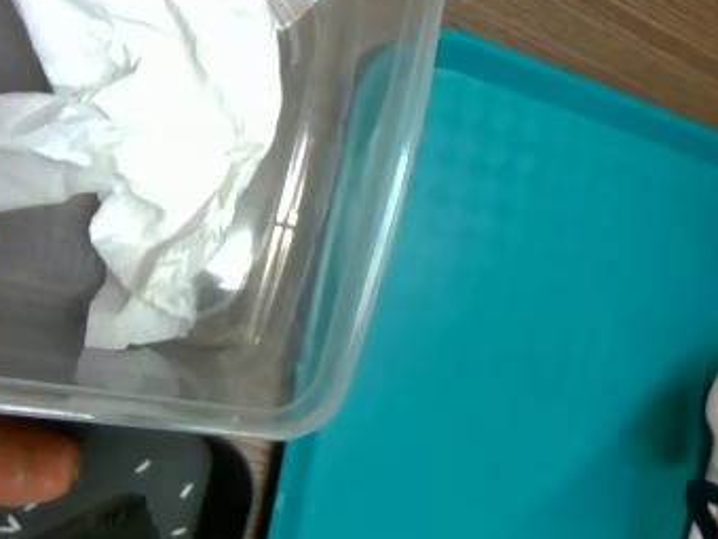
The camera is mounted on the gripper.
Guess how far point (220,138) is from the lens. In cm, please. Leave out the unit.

27.1

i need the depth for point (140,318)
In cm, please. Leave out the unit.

26.3

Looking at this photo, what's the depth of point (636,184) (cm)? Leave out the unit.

36.8

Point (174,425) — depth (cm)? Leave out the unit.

20.2

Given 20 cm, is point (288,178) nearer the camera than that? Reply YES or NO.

NO

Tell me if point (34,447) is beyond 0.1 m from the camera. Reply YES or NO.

YES

